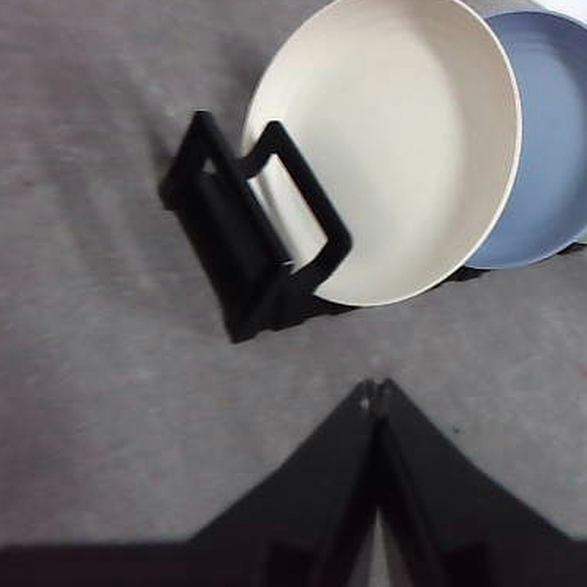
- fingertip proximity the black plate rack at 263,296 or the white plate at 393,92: The black plate rack
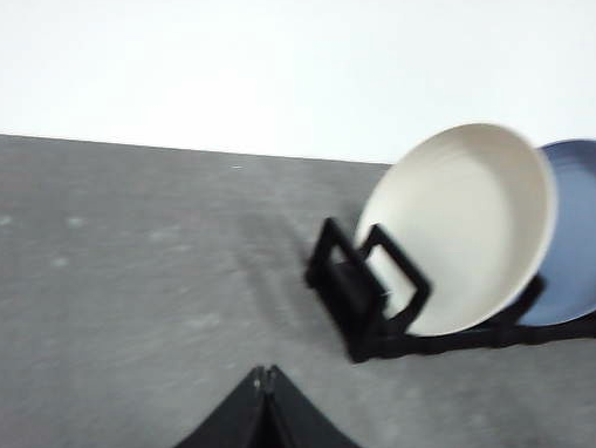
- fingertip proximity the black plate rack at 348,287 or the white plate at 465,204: The black plate rack
